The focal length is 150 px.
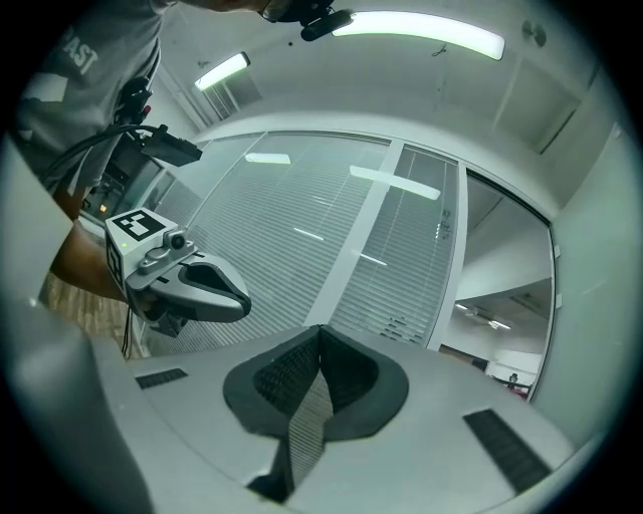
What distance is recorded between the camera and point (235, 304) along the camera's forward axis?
0.135m
